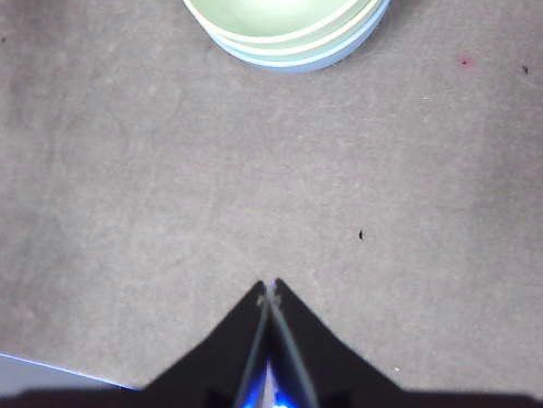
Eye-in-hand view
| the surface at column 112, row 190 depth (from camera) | 381 millimeters |
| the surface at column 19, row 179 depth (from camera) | 402 millimeters |
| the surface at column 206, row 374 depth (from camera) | 84 millimeters |
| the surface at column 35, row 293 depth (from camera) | 384 millimeters |
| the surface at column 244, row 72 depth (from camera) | 369 millimeters |
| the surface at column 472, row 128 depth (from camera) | 323 millimeters |
